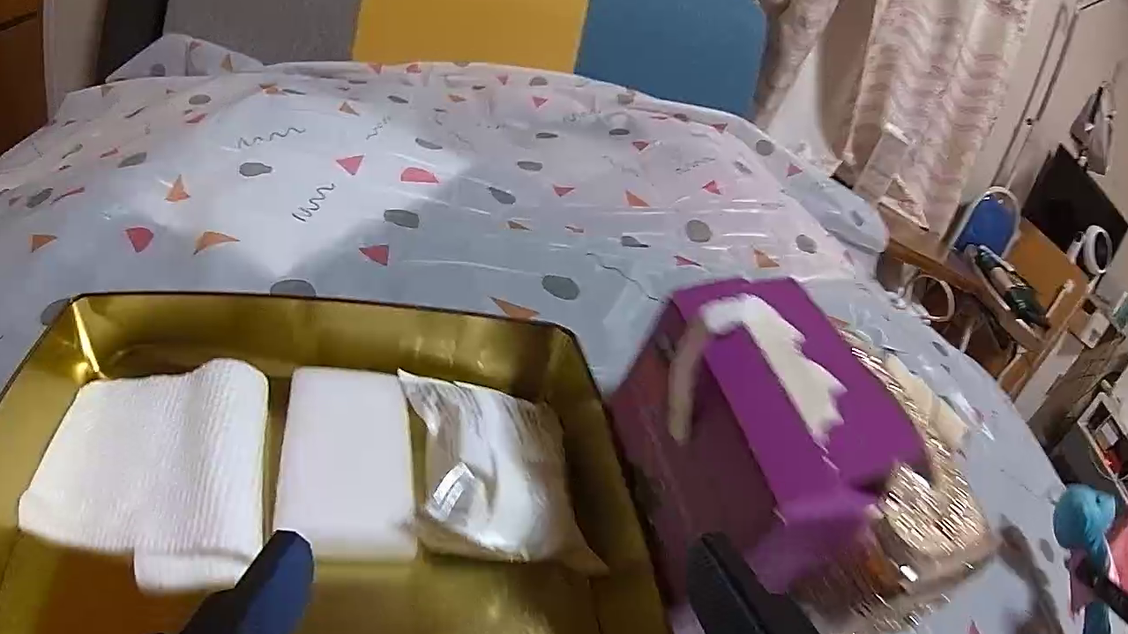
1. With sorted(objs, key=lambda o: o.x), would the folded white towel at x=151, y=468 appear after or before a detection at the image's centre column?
Before
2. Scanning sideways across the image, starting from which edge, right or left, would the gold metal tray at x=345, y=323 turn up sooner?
Left
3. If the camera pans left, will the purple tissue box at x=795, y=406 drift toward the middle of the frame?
No
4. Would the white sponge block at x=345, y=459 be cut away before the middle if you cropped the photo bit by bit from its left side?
Yes
